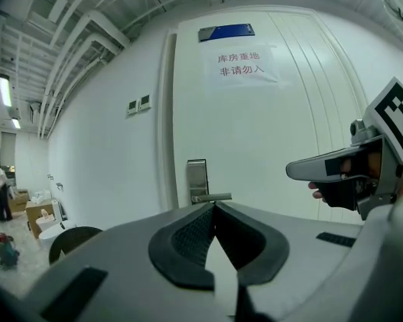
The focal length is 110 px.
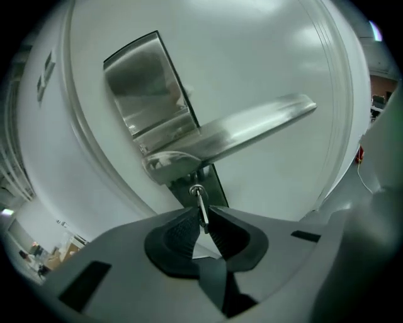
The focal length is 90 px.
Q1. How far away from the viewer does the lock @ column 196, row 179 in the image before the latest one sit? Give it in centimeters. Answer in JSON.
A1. {"estimate_cm": 42.7}

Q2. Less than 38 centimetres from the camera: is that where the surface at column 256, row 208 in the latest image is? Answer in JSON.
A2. {"estimate": true}

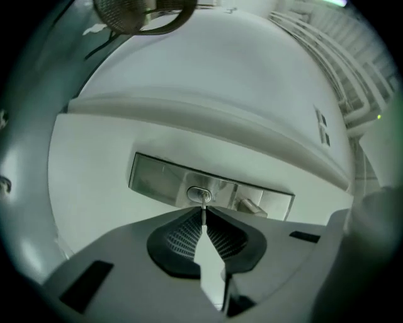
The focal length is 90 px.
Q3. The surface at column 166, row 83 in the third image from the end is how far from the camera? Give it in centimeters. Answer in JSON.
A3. {"estimate_cm": 52.4}

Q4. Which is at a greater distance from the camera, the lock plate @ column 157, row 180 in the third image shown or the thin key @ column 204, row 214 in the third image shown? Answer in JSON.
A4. {"estimate": "lock plate"}

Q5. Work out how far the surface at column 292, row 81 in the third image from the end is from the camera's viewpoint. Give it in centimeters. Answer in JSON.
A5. {"estimate_cm": 32.3}

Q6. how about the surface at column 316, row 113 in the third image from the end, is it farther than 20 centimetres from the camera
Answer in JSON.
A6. {"estimate": true}

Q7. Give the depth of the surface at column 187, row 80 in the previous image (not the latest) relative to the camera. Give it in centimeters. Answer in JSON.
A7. {"estimate_cm": 8.1}

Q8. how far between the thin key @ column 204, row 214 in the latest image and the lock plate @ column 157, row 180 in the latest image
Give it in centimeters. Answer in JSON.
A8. {"estimate_cm": 8.9}

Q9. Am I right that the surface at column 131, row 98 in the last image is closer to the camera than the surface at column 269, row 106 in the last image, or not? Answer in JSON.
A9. {"estimate": true}

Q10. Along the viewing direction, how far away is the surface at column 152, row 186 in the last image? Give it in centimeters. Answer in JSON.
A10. {"estimate_cm": 14.2}

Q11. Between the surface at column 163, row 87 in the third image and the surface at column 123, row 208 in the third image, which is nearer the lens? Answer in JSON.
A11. {"estimate": "surface at column 123, row 208 in the third image"}

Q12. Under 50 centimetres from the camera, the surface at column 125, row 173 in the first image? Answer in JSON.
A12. {"estimate": false}

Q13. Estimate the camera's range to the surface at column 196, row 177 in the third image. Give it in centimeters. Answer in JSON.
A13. {"estimate_cm": 14.1}

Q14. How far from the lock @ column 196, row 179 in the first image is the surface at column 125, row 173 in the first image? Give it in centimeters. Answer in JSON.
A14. {"estimate_cm": 51.7}

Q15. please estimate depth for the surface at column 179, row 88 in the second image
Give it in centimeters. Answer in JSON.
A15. {"estimate_cm": 7.6}

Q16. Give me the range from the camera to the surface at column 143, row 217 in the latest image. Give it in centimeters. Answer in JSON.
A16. {"estimate_cm": 14.9}

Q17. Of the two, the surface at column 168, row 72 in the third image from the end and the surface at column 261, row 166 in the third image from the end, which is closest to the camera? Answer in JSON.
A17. {"estimate": "surface at column 261, row 166 in the third image from the end"}

